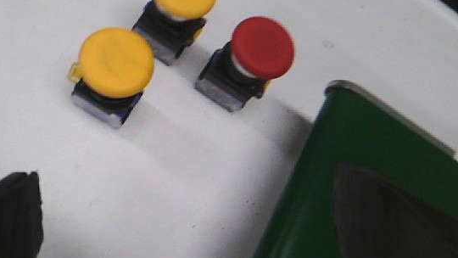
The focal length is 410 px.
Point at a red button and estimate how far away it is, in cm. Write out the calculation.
Location: (263, 44)
Opposite edges: (240, 23), (287, 71)
Span in pixels = sqrt((287 - 240)**2 + (71 - 23)**2) = 67 px
Physical span ~ 3.8 cm
Depth = focal length * physical span / span in pixels = 410 * 3.8 / 67 = 23.3 cm
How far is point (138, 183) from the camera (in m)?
0.265
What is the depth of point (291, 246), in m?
0.209
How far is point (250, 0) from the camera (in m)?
0.331
